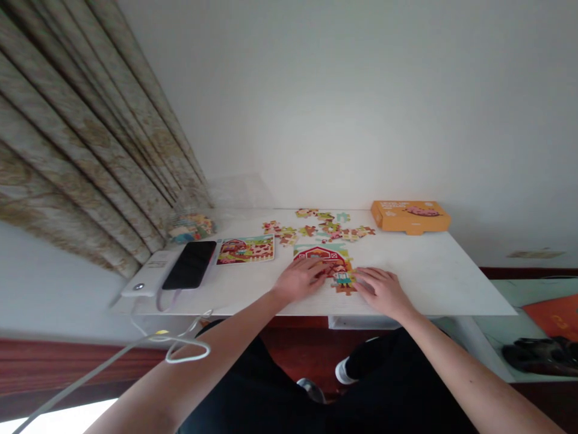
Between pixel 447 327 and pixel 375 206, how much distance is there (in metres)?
0.596

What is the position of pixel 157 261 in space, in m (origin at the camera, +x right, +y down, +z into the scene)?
(-0.339, 0.155, 0.543)

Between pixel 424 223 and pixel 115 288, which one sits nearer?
pixel 115 288

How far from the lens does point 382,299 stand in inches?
14.77

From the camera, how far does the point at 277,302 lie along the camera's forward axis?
15.06 inches

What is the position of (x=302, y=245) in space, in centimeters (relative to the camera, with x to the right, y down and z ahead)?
(4.4, 11.5, 57.0)

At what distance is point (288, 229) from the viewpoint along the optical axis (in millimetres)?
638

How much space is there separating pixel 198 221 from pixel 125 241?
0.190 m

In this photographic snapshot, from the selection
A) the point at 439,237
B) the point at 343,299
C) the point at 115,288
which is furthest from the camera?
the point at 439,237

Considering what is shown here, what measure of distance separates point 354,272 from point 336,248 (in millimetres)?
106

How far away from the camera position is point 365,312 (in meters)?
0.382

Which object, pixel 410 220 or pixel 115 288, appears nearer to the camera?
pixel 115 288

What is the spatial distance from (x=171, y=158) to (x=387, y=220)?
0.678 metres

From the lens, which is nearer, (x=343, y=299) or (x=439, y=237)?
(x=343, y=299)

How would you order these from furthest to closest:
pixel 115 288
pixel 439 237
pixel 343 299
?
pixel 439 237
pixel 115 288
pixel 343 299

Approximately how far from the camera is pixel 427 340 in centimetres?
30.4

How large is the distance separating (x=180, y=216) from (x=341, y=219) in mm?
517

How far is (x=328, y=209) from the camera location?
722 mm

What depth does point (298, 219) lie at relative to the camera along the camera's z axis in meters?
0.675

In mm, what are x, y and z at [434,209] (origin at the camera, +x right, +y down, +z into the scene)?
(510, -37, 592)

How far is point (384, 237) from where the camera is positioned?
569 mm

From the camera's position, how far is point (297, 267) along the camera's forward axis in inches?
17.22

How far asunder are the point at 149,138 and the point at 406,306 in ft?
2.427
